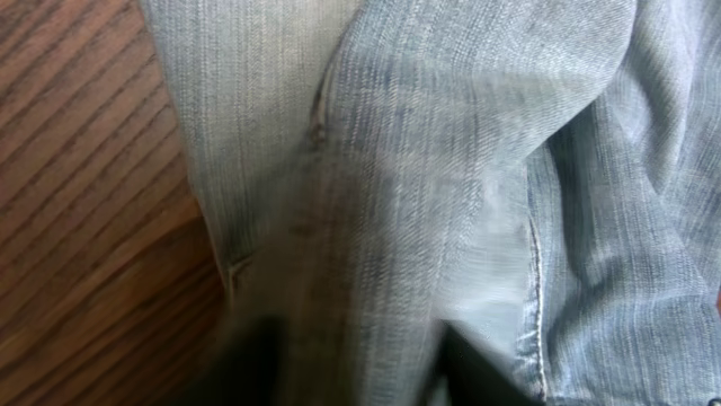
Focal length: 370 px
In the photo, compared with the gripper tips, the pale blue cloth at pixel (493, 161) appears higher.
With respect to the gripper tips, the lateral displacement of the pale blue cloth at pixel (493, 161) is 36 millimetres to the right.
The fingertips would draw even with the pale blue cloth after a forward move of 22 millimetres.
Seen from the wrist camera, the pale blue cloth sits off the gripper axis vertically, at 39 millimetres up.
